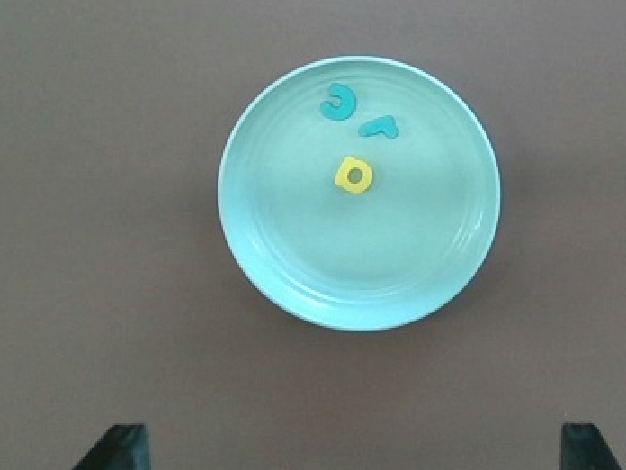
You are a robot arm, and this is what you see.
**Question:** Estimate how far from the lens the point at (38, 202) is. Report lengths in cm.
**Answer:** 54.0 centimetres.

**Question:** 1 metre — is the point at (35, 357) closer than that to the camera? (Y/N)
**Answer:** Y.

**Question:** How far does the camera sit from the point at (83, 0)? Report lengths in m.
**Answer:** 0.495 metres.

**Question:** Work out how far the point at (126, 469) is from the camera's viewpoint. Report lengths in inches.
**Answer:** 5.8 inches.

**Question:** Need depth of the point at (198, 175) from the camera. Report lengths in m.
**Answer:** 0.520 metres.

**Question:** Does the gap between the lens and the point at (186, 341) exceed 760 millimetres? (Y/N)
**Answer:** N.

